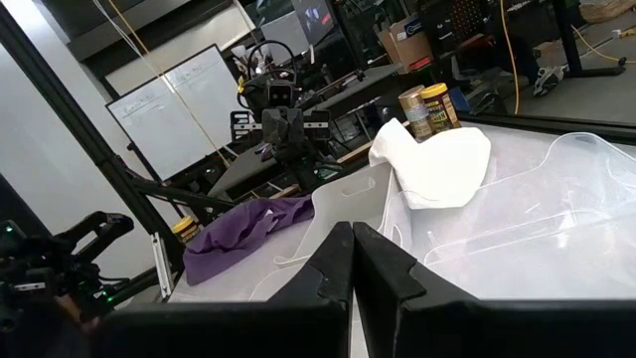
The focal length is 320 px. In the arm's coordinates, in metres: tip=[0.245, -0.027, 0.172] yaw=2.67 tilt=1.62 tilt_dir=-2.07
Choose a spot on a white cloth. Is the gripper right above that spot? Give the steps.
White cloth: pixel (440, 165)
Going straight down, the gripper lands: below the image
Offset right in the image ~ 0.109 m
Offset up in the image ~ 0.356 m
Image right, in the arm's axes = (cos(yaw), sin(yaw)) = (cos(2.67), sin(2.67)) = (-0.891, 0.454)
Image up, in the arm's axes = (-sin(yaw), cos(yaw)) = (-0.454, -0.891)
Move = offset right * image right + offset up * image up = 0.109 * (-0.891, 0.454) + 0.356 * (-0.454, -0.891) = (-0.259, -0.268) m
Target = tip + move = (0.245, -0.027) + (-0.259, -0.268) = (-0.014, -0.295) m
Distance to move = sqrt((-0.259)**2 + (-0.268)**2) = 0.373 m
Lined up (within 0.02 m)? 0.373 >= 0.02, so no
